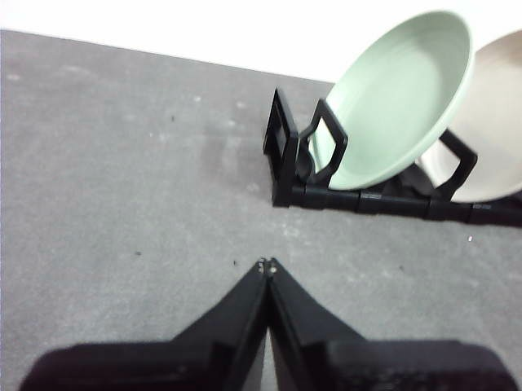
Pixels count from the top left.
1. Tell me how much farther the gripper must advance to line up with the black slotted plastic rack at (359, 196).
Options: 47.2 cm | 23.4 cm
23.4 cm
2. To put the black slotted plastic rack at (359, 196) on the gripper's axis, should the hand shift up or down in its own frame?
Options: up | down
down
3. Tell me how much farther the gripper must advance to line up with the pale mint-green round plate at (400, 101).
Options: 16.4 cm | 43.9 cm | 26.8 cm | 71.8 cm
26.8 cm
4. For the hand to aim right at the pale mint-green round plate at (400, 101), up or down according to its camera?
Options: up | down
up
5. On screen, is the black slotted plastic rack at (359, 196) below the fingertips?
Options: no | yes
no
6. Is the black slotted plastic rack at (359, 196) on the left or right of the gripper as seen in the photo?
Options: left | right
right
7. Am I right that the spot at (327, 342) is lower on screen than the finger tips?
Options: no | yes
yes
